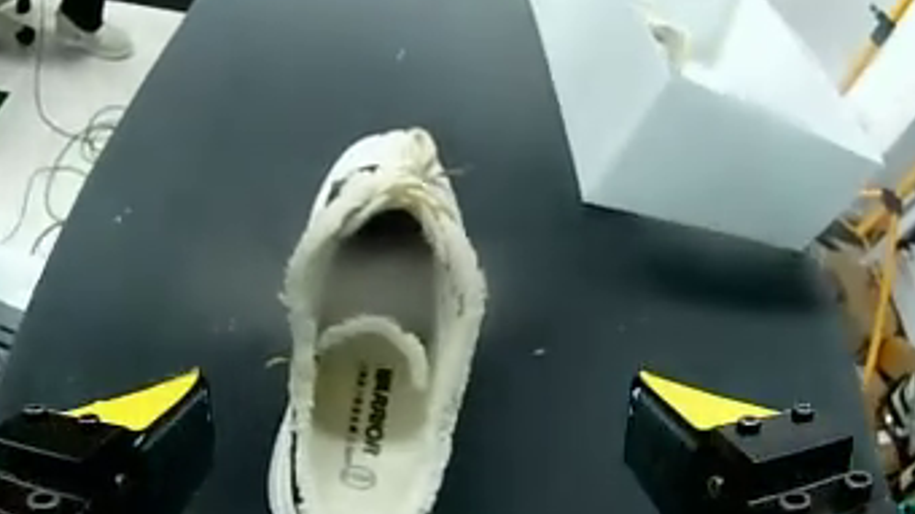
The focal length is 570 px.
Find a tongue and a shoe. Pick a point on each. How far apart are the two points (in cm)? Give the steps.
Tongue: at (372, 326), depth ~ 26.7 cm
Shoe: at (359, 474), depth ~ 25.0 cm
Offset across the image ~ 7.3 cm
Depth offset = 26.7 - 25.0 = 1.7 cm
Straight-line distance = sqrt(offset across the image**2 + depth offset**2) = sqrt(7.3**2 + 1.7**2) = 7.5 cm
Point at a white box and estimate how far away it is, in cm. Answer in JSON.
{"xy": [730, 138], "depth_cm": 40.3}
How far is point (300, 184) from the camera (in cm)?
38.8
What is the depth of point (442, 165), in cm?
44.3
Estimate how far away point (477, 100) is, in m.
0.51
